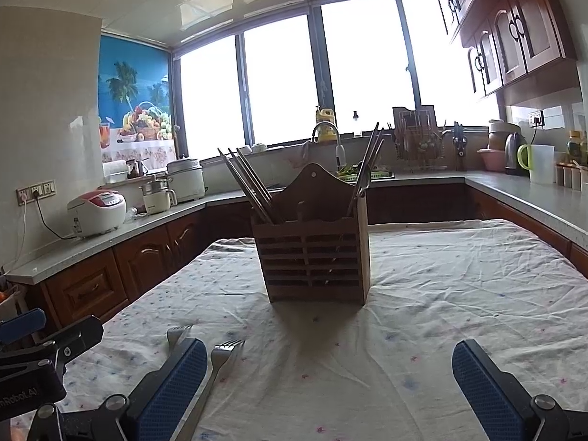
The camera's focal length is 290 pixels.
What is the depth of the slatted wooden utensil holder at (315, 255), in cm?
41.3
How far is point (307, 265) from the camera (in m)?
0.39
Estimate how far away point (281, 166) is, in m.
2.00
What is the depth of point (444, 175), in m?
1.35
